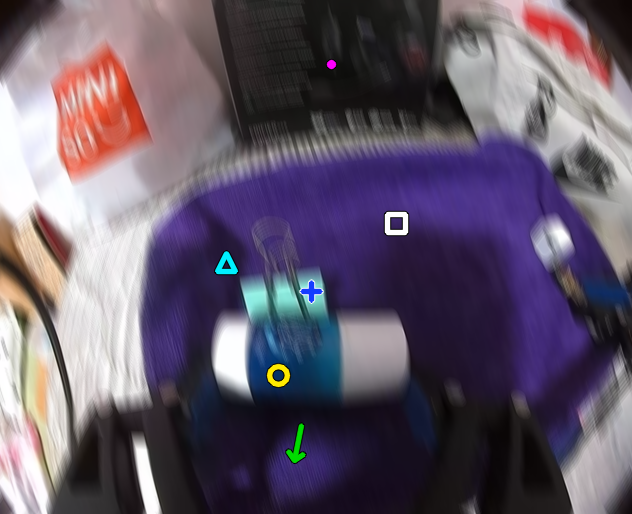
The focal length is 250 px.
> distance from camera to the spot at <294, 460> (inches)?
The camera sees the spot at <294, 460> at a depth of 3.5 inches.
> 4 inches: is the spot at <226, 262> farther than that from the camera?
Yes
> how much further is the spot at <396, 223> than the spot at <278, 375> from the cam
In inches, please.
The depth offset of the spot at <396, 223> relative to the spot at <278, 375> is 3.3 inches.
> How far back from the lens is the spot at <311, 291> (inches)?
The scene depth at the spot at <311, 291> is 4.8 inches.
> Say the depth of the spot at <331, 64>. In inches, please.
The spot at <331, 64> appears at a camera distance of 7.2 inches.
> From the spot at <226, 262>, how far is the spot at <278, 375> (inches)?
Between the spot at <226, 262> and the spot at <278, 375>, the distance is 3.1 inches.
